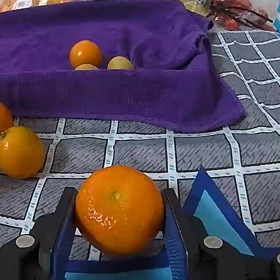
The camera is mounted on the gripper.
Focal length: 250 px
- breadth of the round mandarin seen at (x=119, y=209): 4 centimeters
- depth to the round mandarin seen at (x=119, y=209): 10 centimeters
